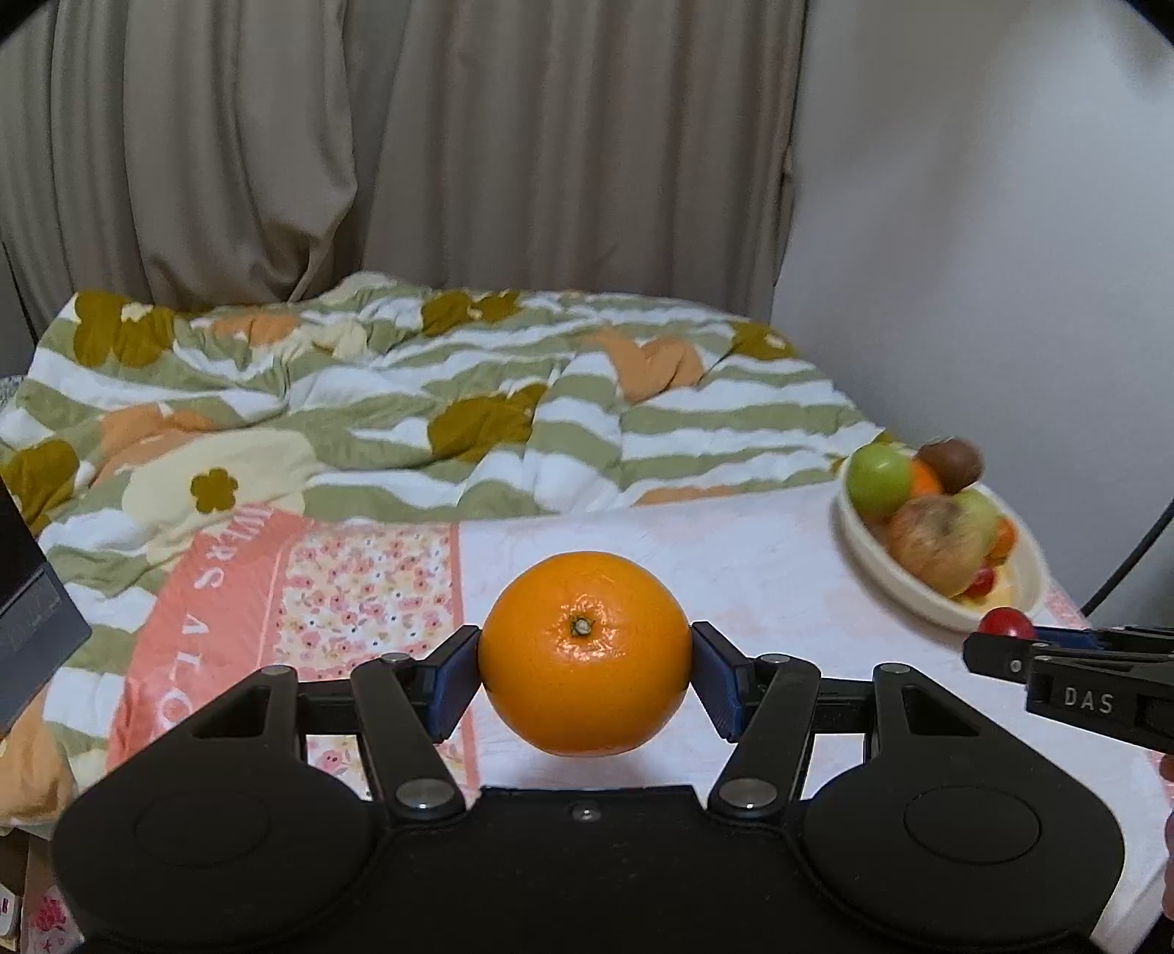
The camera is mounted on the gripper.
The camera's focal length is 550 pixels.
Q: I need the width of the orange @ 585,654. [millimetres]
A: About 53 millimetres
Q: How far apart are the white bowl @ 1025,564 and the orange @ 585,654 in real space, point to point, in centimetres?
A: About 42.5 centimetres
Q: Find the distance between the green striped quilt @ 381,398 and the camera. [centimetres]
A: About 77.4 centimetres
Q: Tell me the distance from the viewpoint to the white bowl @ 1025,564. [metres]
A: About 0.346 metres
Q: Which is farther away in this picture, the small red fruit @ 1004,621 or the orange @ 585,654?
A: The small red fruit
